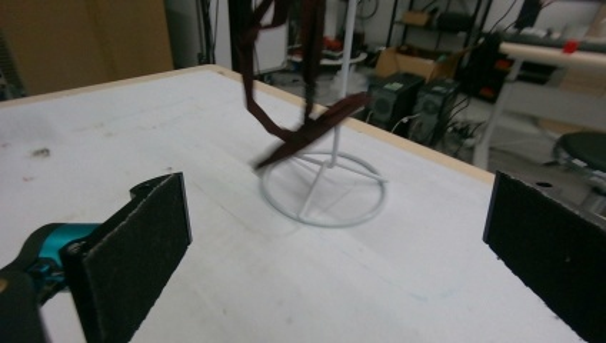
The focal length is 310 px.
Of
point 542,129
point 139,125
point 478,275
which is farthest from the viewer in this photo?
point 542,129

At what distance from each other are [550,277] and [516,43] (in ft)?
5.214

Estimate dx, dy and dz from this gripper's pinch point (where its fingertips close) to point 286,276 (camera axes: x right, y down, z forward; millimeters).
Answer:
(-21, 75, 128)

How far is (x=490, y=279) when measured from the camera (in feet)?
0.821

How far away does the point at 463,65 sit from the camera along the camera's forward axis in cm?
261.6

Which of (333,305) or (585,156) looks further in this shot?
(585,156)

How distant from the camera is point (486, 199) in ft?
1.116

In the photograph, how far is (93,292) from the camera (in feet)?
0.175

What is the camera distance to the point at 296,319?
21.2 centimetres

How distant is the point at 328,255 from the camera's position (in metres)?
0.261

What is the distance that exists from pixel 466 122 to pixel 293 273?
232.8cm

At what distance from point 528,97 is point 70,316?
1990mm

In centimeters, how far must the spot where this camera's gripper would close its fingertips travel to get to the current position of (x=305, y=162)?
26.9

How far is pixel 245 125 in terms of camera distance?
0.457 meters

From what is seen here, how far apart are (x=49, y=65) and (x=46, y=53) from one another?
0.181 ft

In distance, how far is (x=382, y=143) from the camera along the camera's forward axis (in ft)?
1.424

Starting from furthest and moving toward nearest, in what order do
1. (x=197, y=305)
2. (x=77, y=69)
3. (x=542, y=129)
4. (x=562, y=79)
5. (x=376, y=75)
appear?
(x=376, y=75) > (x=542, y=129) > (x=562, y=79) > (x=77, y=69) > (x=197, y=305)

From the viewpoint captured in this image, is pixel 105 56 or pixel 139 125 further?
pixel 105 56

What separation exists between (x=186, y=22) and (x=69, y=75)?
871 mm

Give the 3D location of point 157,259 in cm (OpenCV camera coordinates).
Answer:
(-3.5, 2.2, 7.6)

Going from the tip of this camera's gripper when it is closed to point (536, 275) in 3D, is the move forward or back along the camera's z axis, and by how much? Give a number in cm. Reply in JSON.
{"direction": "back", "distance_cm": 3.8}

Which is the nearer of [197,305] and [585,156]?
[197,305]

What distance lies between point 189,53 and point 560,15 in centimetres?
222.0

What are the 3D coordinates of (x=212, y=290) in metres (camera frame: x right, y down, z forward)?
(-0.066, 0.087, 0.226)

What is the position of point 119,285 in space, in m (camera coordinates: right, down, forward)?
(-0.036, 0.022, 0.060)

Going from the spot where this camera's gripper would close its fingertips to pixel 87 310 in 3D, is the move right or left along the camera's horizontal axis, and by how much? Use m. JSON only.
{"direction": "left", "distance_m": 0.046}

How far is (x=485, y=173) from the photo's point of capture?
0.386m
